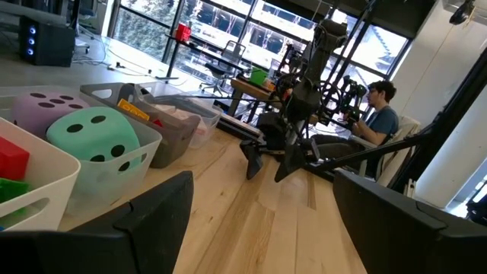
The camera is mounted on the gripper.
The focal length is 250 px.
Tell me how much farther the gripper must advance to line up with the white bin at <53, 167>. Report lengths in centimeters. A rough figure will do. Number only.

13

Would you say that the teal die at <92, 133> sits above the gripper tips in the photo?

Yep

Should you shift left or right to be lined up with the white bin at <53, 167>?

left

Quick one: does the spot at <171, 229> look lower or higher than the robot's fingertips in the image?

Lower

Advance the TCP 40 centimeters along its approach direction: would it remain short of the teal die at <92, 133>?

Nope

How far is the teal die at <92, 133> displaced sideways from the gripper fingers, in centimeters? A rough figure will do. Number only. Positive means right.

-19

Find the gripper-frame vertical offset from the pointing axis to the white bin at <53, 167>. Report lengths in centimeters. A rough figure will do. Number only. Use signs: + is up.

-6

